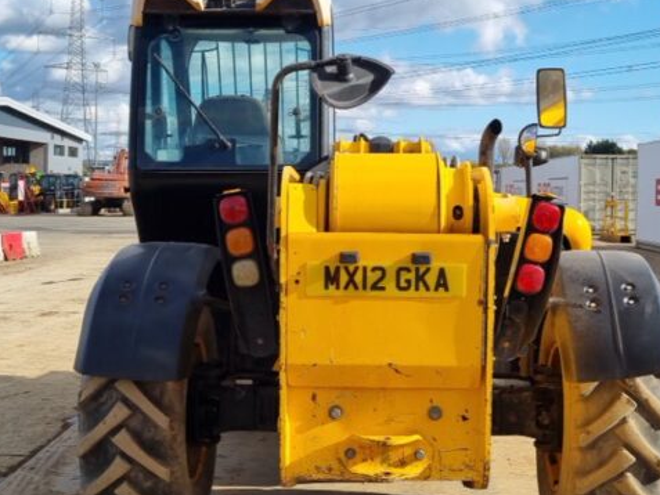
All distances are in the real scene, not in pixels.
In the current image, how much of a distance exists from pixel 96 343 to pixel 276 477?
2082mm

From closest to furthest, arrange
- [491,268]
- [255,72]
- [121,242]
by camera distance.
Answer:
[491,268] → [255,72] → [121,242]

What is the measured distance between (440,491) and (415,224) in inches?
88.5

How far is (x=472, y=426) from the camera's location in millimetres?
3330

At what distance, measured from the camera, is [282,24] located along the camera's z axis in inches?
209

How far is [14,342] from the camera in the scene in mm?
9782

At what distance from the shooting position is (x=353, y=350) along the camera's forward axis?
3.26 metres

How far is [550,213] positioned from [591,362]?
609 mm

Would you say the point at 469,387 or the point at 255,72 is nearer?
the point at 469,387

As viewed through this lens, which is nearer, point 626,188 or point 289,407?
point 289,407

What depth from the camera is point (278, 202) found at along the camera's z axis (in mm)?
3516

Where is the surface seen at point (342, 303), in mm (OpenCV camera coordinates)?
(46, 201, 3246)

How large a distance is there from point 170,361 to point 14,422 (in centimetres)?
354

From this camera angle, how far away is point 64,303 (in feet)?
42.1

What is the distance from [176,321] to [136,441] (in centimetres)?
51

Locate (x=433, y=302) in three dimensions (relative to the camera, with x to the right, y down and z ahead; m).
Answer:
(0.37, 0.20, 3.24)

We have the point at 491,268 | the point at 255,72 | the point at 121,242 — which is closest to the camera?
the point at 491,268

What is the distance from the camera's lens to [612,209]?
28.0 meters

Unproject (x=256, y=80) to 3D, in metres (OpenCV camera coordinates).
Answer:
(-0.44, -1.00, 5.41)

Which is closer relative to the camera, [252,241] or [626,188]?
[252,241]

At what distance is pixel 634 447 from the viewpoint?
3441 mm

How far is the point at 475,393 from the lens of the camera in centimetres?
333

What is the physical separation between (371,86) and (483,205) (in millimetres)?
609
